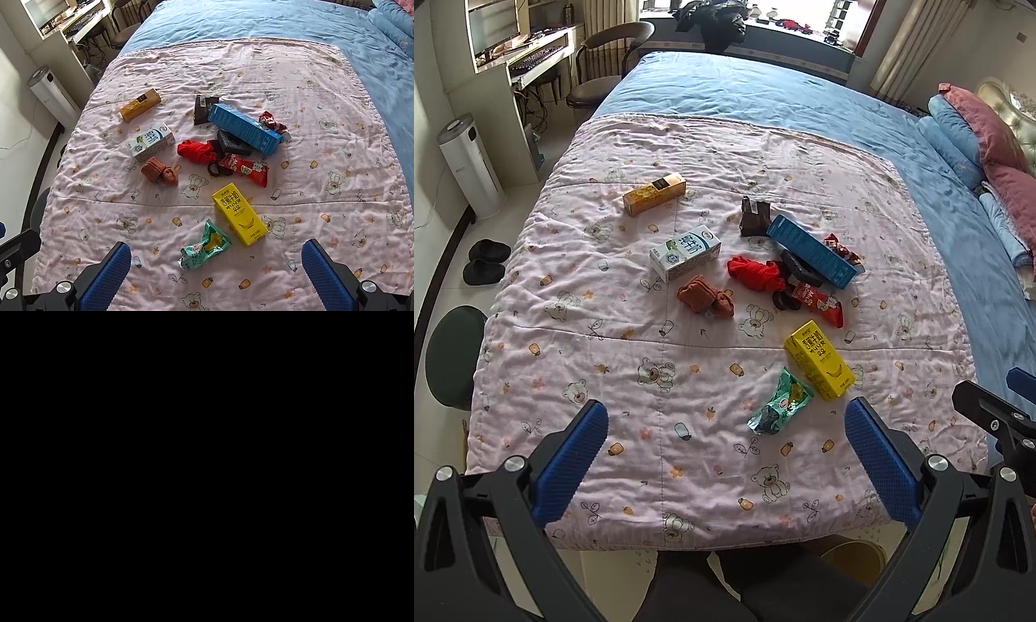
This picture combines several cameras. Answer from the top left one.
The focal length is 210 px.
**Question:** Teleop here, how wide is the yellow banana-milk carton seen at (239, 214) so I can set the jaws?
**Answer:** Around 52 millimetres, I'd say.

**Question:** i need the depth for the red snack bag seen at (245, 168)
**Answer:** Somewhere near 442 millimetres.

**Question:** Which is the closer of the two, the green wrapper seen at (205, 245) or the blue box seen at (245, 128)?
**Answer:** The green wrapper.

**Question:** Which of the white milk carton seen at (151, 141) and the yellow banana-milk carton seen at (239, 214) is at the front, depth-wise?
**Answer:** The yellow banana-milk carton, it seems.

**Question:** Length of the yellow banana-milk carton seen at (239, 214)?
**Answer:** Roughly 121 millimetres at its longest.

